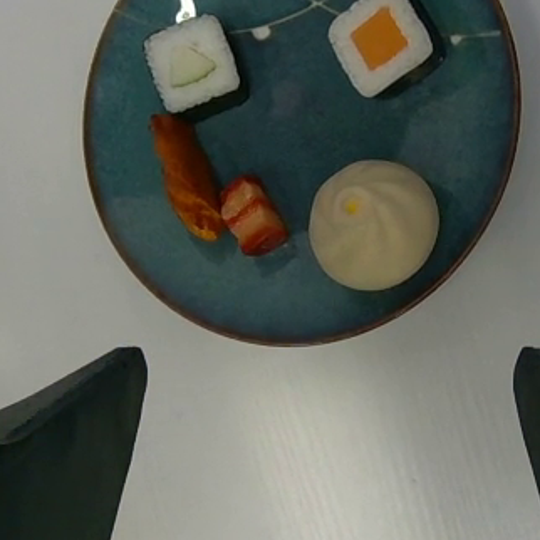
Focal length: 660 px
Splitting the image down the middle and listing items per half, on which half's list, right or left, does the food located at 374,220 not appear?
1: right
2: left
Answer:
2
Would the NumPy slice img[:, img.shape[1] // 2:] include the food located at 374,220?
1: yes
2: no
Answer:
1
